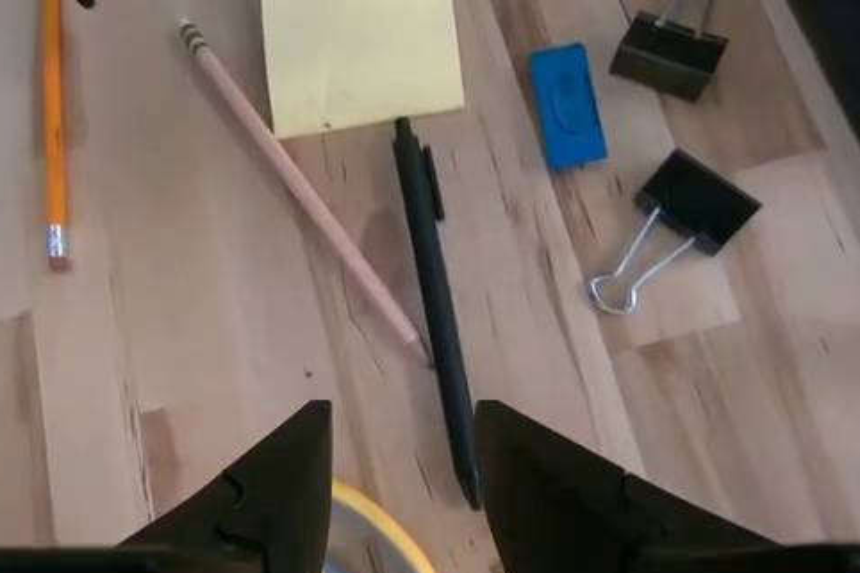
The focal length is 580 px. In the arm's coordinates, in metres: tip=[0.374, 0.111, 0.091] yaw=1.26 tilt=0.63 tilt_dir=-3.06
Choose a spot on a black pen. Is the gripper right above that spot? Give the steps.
Black pen: pixel (436, 286)
Spot straight below the gripper: (461, 433)
Error right in the image ≈ -0.007 m
Error up in the image ≈ 0.051 m
Image right, in the arm's axes = (cos(yaw), sin(yaw)) = (cos(1.26), sin(1.26)) = (0.306, 0.952)
Image up, in the arm's axes = (-sin(yaw), cos(yaw)) = (-0.952, 0.306)
Move = error right × image right + error up × image up = -0.007 × (0.306, 0.952) + 0.051 × (-0.952, 0.306) = (-0.051, 0.009) m
Goal = tip + move = (0.374, 0.111) + (-0.051, 0.009) = (0.323, 0.120) m
Distance to move = √((-0.051)² + 0.009²) = 0.052 m
Lined up (within 0.02 m)? 0.052 ≥ 0.02, so no
